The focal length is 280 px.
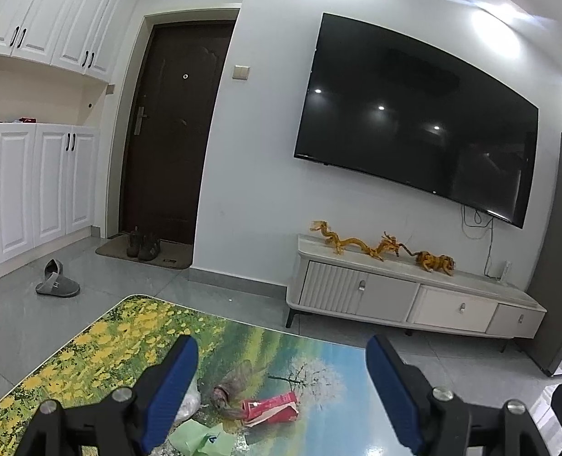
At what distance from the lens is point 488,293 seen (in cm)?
123.0

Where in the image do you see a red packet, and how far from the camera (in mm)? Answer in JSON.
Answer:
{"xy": [273, 409], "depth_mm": 287}

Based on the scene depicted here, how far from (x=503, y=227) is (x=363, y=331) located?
1.19 meters

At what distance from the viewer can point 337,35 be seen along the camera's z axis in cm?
122.1

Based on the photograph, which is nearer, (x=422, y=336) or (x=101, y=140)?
(x=422, y=336)

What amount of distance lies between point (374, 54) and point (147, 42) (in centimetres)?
191.7

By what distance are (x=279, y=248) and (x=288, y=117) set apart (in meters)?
0.72

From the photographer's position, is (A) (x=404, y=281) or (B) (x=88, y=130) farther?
(B) (x=88, y=130)

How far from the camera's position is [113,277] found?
1.46 m

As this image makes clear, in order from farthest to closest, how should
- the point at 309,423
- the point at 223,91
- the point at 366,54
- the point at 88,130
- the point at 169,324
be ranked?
the point at 88,130
the point at 223,91
the point at 366,54
the point at 169,324
the point at 309,423

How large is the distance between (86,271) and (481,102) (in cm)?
263.5

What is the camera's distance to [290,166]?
1465 millimetres

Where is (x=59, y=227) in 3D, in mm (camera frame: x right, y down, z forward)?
(-1642, -68, 1608)

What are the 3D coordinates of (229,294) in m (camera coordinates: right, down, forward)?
(-0.300, 0.383, 1.565)

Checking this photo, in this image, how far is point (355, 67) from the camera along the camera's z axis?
1.26 meters

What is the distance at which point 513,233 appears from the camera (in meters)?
1.43

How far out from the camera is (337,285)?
4.128 ft

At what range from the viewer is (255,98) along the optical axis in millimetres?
1410
